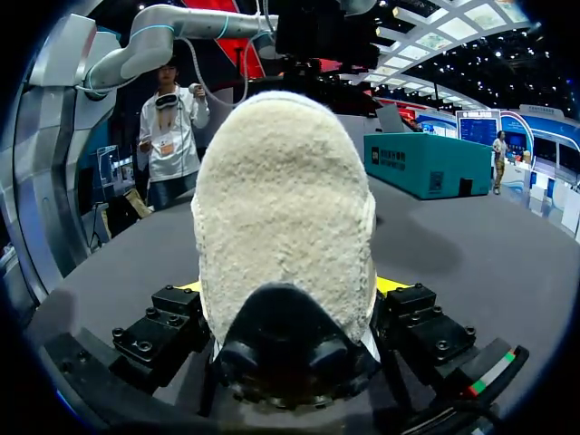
What's the depth to the surface at x=314, y=371?
A) 8.8 centimetres
B) 4.5 centimetres
=> B) 4.5 centimetres
distance camera the surface at x=430, y=272
A) 35.4 centimetres
B) 9.0 centimetres
C) 14.2 centimetres
D) 22.4 centimetres
=> C) 14.2 centimetres
In this photo, does the surface at x=271, y=109 lie less than 13 centimetres from the point the shot was taken from?
A) Yes
B) No
=> A) Yes
Give the depth of the surface at x=266, y=184 relative to the camera.
A) 1.8 centimetres
B) 6.3 centimetres
C) 1.0 centimetres
D) 3.4 centimetres
=> B) 6.3 centimetres
What's the range from the camera to the surface at x=436, y=85?
A) 376.2 centimetres
B) 232.3 centimetres
=> A) 376.2 centimetres
